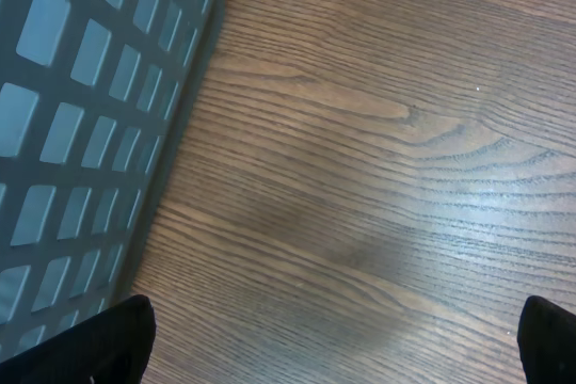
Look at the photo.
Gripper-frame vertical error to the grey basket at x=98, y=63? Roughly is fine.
6 centimeters up
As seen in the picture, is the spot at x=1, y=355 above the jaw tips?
no
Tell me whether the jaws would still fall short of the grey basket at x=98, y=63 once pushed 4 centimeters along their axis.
yes
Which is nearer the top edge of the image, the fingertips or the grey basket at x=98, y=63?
the grey basket at x=98, y=63
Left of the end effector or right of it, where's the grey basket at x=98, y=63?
left
